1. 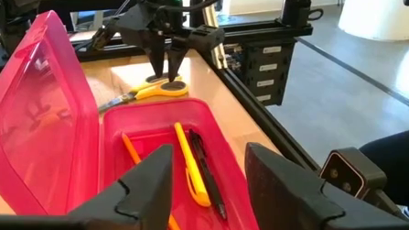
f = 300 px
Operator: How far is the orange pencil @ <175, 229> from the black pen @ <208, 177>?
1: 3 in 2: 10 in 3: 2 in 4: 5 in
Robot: 1
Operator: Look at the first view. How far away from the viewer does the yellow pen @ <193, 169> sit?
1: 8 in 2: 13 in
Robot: 2
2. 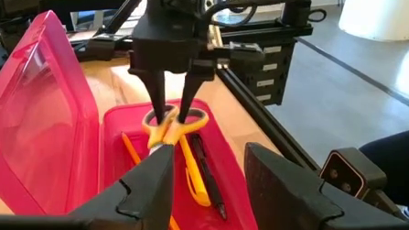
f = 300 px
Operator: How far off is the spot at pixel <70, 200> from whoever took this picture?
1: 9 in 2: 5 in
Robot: 1
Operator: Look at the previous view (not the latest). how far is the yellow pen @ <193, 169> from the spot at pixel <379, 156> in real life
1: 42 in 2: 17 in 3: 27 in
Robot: 3
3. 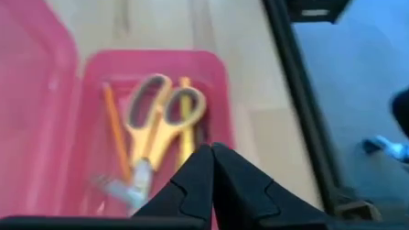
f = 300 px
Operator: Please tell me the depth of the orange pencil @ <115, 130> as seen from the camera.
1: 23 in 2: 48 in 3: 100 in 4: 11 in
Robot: 4
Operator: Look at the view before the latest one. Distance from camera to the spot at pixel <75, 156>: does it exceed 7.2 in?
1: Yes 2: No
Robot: 1
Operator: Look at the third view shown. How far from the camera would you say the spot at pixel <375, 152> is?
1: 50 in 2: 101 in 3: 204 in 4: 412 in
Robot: 1
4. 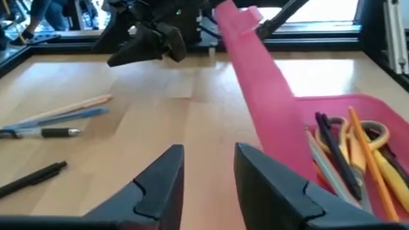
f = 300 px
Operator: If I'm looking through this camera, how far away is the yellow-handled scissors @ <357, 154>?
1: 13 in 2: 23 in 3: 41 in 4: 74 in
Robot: 1
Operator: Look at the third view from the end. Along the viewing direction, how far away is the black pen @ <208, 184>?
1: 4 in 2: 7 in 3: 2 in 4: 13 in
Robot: 4
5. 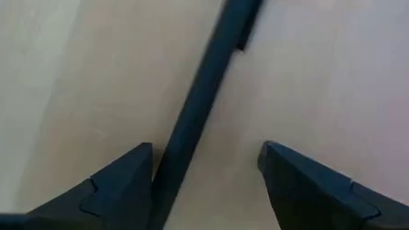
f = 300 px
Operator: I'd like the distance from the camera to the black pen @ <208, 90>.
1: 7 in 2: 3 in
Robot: 2
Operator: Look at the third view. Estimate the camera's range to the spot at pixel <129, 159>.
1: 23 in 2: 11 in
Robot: 2
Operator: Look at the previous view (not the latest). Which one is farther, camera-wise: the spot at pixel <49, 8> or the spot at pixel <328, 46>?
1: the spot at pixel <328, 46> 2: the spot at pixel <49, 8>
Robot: 2
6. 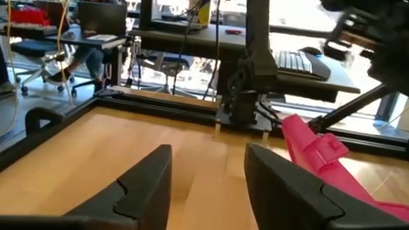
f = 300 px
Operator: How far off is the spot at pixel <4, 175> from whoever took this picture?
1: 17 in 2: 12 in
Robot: 1
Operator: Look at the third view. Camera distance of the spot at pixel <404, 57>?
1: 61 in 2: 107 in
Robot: 1
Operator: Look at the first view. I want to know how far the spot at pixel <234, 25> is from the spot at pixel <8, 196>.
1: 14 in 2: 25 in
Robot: 2
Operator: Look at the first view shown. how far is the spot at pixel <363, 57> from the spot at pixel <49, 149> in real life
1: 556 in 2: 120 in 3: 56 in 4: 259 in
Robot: 2
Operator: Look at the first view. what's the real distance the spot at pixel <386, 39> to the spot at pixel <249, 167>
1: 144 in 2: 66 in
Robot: 1
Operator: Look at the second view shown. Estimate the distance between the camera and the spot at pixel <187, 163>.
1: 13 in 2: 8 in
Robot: 1
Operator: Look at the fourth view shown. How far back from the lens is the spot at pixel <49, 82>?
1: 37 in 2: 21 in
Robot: 2
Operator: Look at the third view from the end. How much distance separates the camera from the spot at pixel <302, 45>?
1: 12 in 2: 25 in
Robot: 2
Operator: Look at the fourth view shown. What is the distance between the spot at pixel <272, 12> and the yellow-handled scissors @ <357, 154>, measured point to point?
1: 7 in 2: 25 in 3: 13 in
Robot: 2
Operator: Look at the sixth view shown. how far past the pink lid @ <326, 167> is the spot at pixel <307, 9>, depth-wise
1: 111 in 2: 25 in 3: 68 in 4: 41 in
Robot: 1
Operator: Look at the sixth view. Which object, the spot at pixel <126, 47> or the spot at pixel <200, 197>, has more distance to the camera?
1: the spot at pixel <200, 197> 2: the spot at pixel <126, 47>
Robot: 2
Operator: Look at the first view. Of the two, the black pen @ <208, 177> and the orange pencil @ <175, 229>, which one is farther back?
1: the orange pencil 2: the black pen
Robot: 2
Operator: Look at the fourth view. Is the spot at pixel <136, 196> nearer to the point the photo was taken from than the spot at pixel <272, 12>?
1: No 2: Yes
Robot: 2
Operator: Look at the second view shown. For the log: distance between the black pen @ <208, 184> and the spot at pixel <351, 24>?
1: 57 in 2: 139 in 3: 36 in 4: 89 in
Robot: 2
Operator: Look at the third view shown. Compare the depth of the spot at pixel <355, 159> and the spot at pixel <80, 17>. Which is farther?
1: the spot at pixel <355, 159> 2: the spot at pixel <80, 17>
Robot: 1
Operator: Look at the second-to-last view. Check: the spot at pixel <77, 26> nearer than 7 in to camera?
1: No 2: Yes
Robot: 2
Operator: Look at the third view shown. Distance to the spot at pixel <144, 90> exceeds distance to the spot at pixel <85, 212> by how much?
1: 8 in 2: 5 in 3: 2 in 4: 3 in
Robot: 3
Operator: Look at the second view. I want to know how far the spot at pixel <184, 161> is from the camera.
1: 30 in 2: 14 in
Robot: 2
